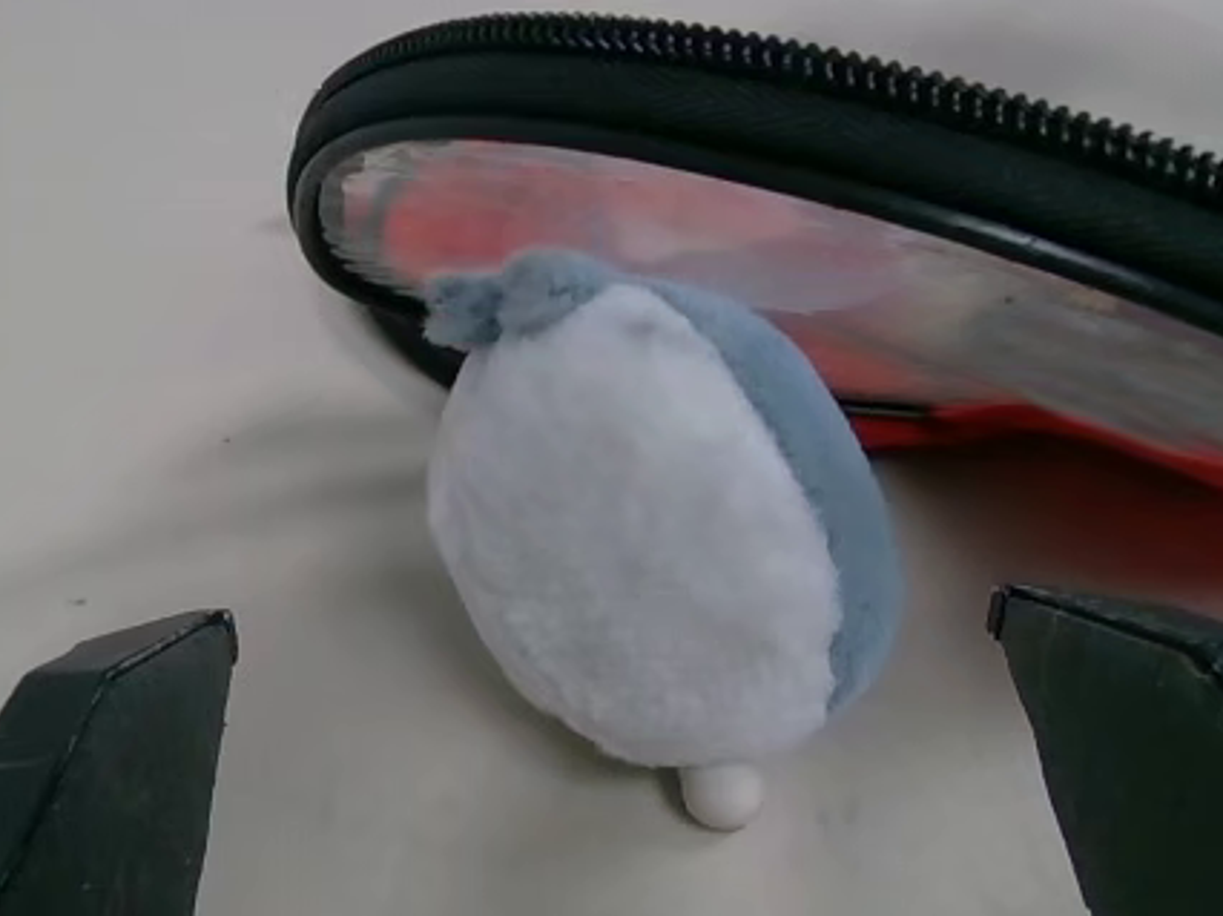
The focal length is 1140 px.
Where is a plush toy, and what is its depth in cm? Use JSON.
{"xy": [664, 518], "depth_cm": 14.0}
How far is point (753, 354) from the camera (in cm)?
14.4
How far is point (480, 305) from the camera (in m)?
0.15
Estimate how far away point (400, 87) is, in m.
0.14
